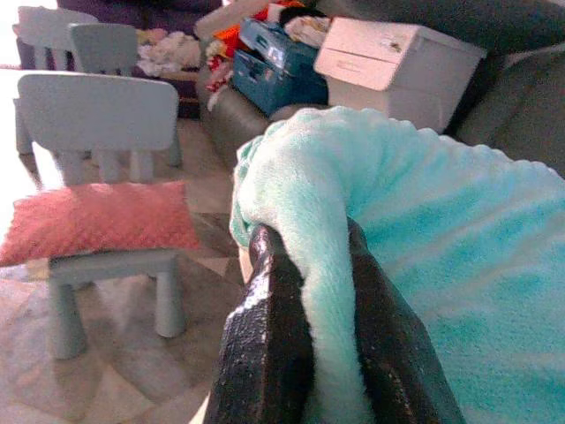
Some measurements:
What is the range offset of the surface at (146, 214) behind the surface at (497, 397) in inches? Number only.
33.7
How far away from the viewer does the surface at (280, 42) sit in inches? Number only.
54.7
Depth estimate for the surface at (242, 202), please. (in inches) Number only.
3.6
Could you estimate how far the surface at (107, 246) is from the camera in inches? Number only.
34.8
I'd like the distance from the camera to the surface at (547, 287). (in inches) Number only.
4.0
